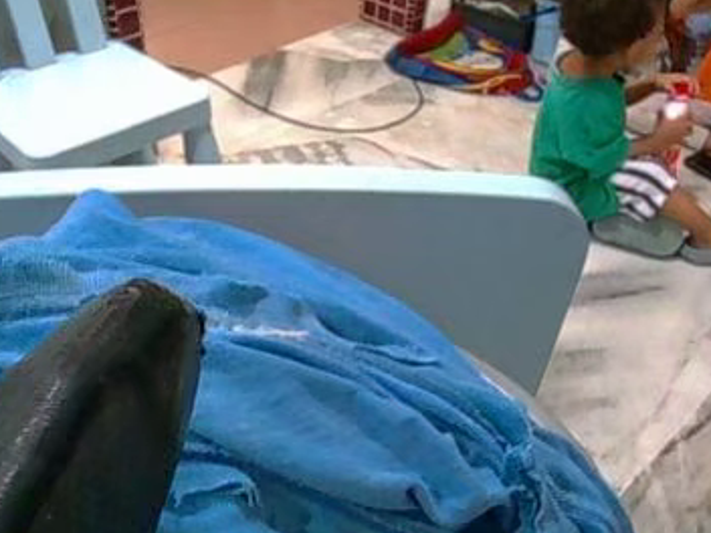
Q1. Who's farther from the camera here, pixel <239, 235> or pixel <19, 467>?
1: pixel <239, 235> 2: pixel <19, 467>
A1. 1

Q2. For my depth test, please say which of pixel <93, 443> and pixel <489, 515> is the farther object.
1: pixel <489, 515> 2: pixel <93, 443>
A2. 1

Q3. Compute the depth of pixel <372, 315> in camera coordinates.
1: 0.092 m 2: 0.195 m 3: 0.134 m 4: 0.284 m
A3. 4

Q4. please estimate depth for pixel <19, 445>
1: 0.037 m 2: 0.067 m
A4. 2

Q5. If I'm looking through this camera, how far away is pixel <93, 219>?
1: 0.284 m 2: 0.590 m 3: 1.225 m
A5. 1

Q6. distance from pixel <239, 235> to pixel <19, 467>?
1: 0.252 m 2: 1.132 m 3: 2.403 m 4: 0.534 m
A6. 1

